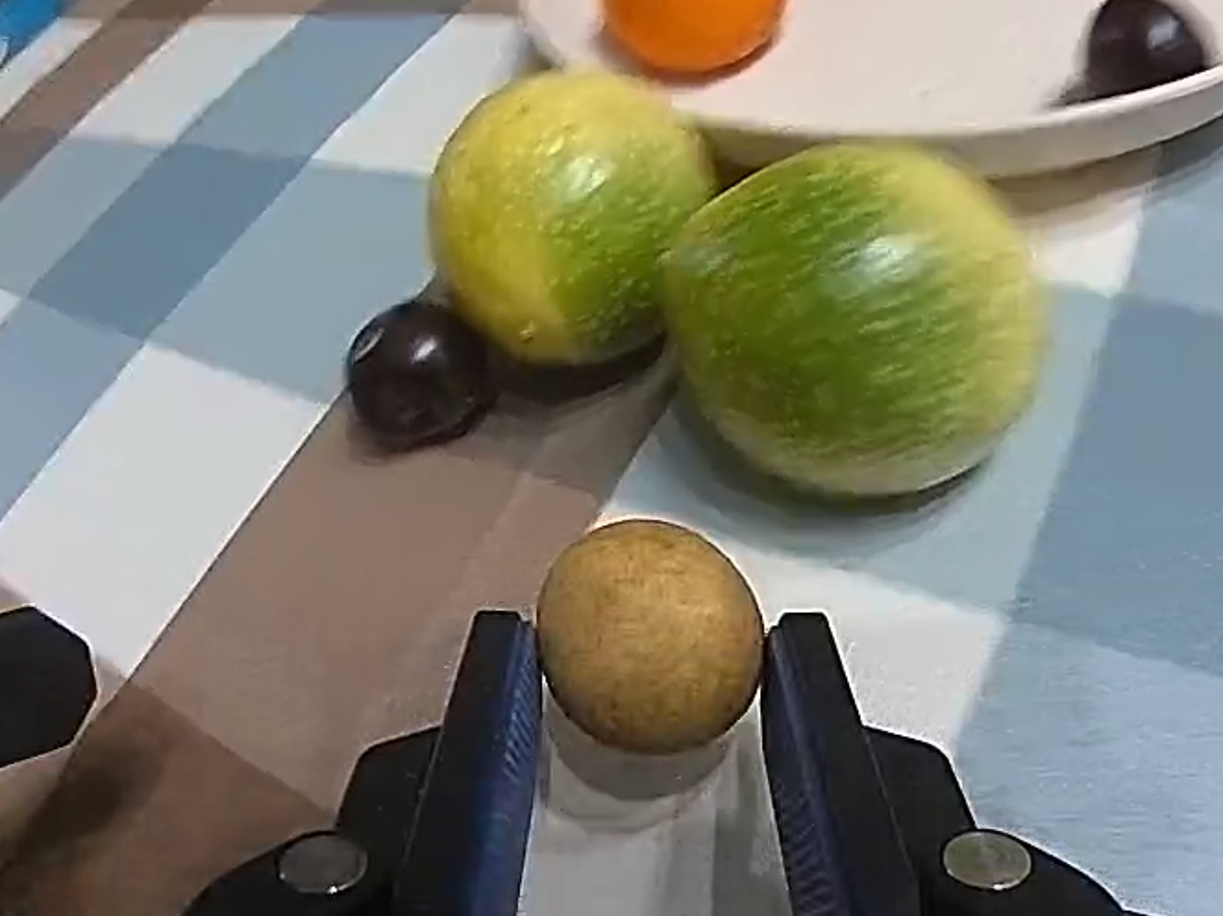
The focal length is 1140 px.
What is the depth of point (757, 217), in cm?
14.8
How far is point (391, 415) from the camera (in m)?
0.192
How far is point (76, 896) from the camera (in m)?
0.155
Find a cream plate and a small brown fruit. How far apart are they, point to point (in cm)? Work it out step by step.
Cream plate: at (937, 30), depth ≈ 24.0 cm
Small brown fruit: at (648, 624), depth ≈ 11.7 cm
Offset across the image ≈ 12.2 cm
Depth offset = 24.0 - 11.7 = 12.3 cm
Straight-line distance = √(offset across the image² + depth offset²) = √(12.2² + 12.3²) = 17.3 cm
